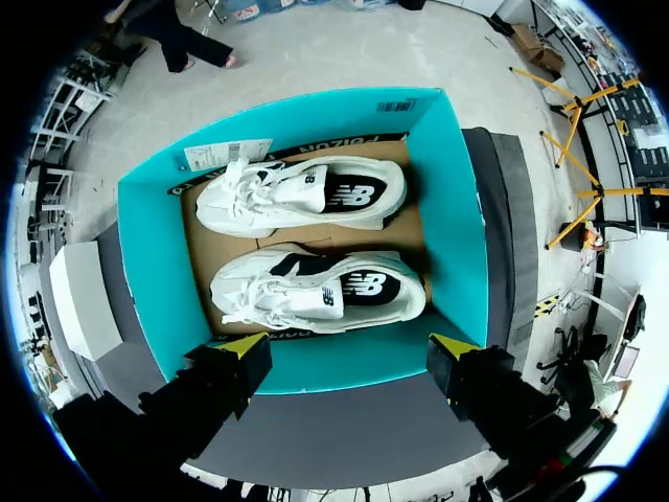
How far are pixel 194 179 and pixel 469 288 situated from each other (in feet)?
1.322

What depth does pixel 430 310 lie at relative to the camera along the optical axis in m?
0.325

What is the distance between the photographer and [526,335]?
375 mm

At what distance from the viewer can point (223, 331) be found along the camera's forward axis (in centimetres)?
32.7

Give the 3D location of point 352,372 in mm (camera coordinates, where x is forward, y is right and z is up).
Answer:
(209, 3, -121)

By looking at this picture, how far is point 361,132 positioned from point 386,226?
0.139 meters

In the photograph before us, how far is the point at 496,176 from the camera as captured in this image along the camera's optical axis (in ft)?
1.068

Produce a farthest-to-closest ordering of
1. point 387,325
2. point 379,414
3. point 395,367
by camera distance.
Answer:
1. point 379,414
2. point 387,325
3. point 395,367

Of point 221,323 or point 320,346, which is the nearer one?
point 320,346

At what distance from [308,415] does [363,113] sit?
1.722ft

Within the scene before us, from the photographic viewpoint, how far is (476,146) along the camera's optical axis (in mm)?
318

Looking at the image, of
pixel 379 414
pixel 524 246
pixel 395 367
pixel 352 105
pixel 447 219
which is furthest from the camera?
pixel 379 414

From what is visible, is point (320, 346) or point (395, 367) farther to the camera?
point (320, 346)

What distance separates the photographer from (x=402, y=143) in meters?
0.301

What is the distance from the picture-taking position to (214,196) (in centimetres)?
24.5

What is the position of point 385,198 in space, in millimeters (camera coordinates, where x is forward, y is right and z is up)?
(208, 34, 58)

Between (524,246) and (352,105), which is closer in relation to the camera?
(352,105)

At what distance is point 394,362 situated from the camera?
215 mm

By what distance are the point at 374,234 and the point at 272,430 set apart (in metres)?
0.492

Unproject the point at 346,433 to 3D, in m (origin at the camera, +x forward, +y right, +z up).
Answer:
(0.380, -0.008, -0.398)

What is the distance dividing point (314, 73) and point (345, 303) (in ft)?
1.457

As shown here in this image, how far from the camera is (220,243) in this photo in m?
0.310

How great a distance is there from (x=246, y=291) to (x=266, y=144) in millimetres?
181
